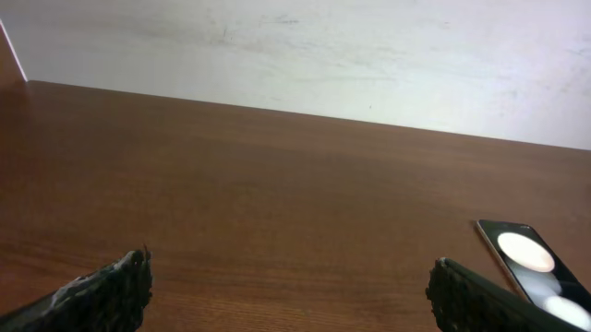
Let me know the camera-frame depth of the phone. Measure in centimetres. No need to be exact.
Its depth is about 32 cm.

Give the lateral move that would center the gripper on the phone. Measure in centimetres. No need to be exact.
That's 26 cm to the right.

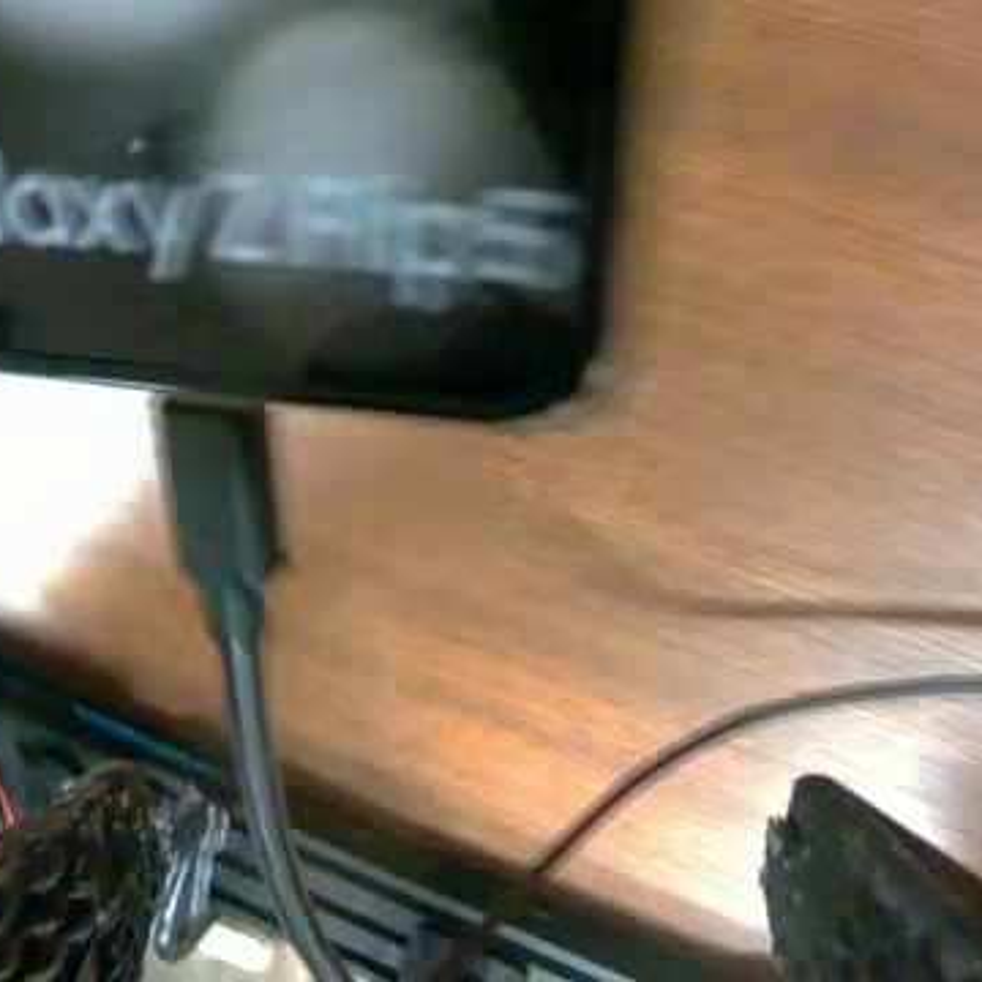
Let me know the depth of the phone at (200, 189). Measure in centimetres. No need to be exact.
Its depth is about 6 cm.

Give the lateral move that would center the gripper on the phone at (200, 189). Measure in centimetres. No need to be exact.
That's 2 cm to the left.

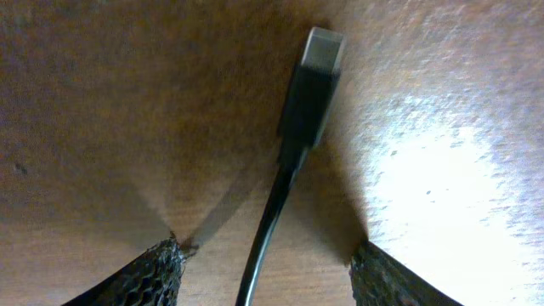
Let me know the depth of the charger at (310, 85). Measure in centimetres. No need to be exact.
Its depth is about 6 cm.

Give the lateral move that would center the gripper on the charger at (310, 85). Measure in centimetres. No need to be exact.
That's 1 cm to the right.

